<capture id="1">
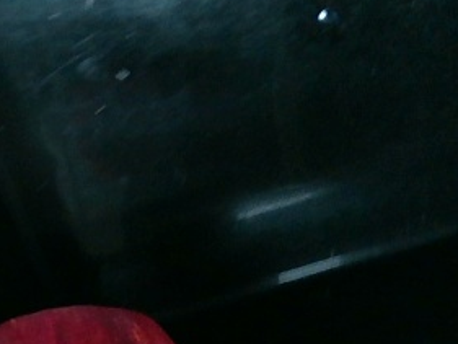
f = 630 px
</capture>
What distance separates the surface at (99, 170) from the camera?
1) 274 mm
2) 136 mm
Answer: 1) 274 mm
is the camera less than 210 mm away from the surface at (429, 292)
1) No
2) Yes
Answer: 1) No
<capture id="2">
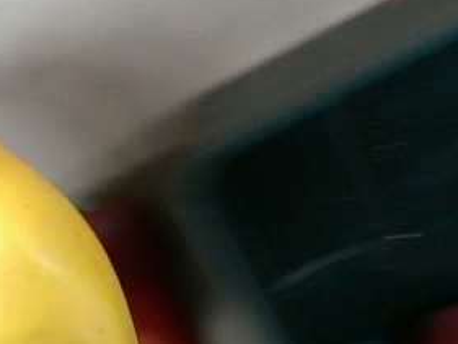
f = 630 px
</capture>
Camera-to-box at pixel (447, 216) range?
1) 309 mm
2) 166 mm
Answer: 1) 309 mm
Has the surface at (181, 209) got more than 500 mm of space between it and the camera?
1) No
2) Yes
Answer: 1) No
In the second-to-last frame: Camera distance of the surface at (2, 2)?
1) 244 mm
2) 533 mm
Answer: 1) 244 mm
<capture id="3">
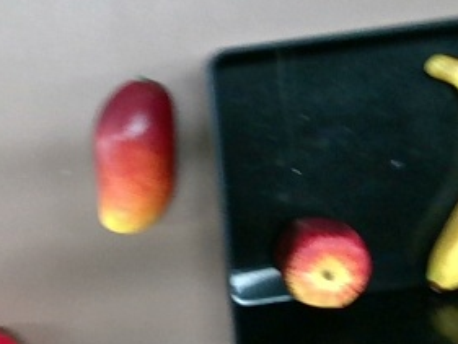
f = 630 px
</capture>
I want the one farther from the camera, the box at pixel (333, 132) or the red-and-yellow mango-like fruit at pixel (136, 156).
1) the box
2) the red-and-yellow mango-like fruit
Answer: 1) the box
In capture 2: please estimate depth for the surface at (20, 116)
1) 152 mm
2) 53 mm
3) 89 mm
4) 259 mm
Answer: 4) 259 mm
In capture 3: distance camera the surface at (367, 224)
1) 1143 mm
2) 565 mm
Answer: 2) 565 mm
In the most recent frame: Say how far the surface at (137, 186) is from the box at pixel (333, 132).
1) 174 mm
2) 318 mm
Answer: 1) 174 mm
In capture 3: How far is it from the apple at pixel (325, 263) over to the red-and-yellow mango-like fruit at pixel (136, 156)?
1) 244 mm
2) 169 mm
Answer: 2) 169 mm
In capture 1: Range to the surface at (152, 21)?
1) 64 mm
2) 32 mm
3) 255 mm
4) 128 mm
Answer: 3) 255 mm
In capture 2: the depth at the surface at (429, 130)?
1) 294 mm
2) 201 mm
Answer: 1) 294 mm
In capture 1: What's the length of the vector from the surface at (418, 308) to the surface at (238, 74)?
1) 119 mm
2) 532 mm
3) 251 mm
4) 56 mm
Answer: 1) 119 mm
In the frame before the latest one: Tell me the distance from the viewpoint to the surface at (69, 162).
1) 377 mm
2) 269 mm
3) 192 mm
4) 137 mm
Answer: 2) 269 mm
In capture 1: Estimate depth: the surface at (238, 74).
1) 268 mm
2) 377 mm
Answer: 1) 268 mm
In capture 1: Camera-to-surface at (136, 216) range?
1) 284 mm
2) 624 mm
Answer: 1) 284 mm
